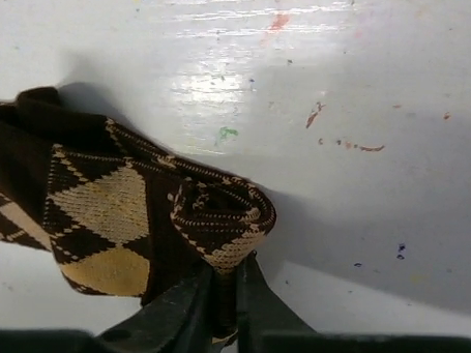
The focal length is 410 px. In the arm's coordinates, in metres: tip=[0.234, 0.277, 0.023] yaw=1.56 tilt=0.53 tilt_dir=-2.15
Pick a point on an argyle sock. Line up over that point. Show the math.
Argyle sock: pixel (34, 173)
Spot straight below the gripper: (243, 241)
Offset right in the image: about -0.072 m
Offset up in the image: about 0.026 m
Image right, in the arm's axes = (cos(yaw), sin(yaw)) = (cos(1.56), sin(1.56)) = (0.011, 1.000)
Image up, in the arm's axes = (-sin(yaw), cos(yaw)) = (-1.000, 0.011)
Move = offset right * image right + offset up * image up = -0.072 * (0.011, 1.000) + 0.026 * (-1.000, 0.011) = (-0.027, -0.072) m
Goal = tip + move = (0.234, 0.277) + (-0.027, -0.072) = (0.207, 0.205) m
Distance to move = sqrt((-0.027)^2 + (-0.072)^2) = 0.077 m
Lined up before the move (within 0.02 m)? 0.077 >= 0.02, so no
